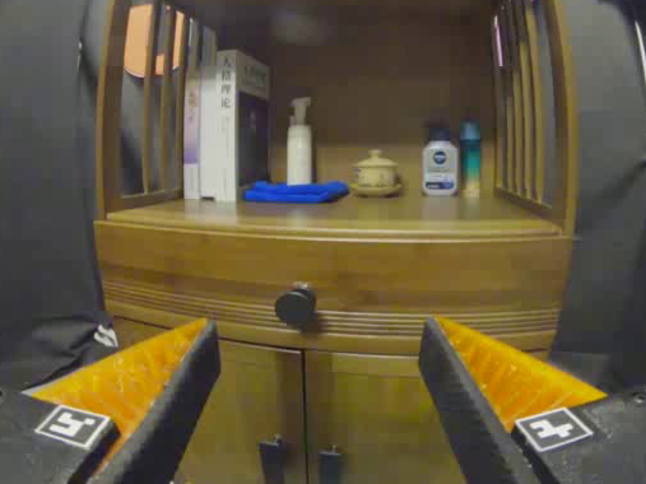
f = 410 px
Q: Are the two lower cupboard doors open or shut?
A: The two lower cupboard doors are shut.
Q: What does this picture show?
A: A gripper with orange-lined fingers faces a wooden cabinet that has books, bottles, a blue cloth and a small lidded pot on its open shelf.
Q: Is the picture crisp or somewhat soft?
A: It is somewhat soft, with fine details looking blurred.
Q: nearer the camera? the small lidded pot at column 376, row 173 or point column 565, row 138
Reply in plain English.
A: Point column 565, row 138 is the nearer one.
